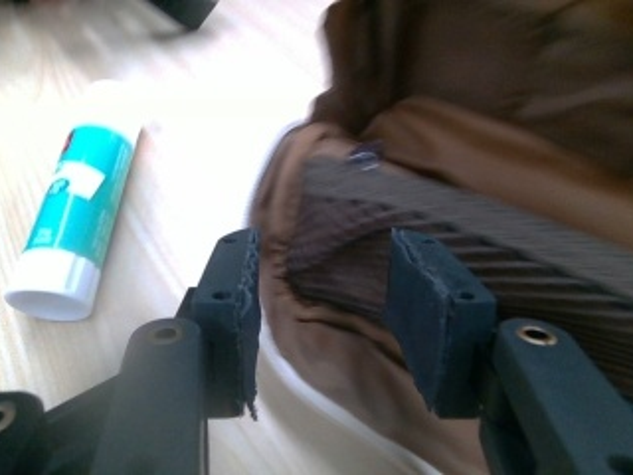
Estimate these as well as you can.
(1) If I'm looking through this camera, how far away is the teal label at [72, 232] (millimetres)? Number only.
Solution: 137
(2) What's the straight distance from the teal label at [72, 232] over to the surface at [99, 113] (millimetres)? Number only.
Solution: 55
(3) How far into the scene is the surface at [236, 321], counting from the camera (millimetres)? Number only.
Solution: 72
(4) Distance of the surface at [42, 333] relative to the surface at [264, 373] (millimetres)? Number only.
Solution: 79
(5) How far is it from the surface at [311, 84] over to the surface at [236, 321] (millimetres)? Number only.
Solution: 172
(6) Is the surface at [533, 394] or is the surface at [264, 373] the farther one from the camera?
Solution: surface at [264, 373]
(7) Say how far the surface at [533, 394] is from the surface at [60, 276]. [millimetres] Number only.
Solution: 130
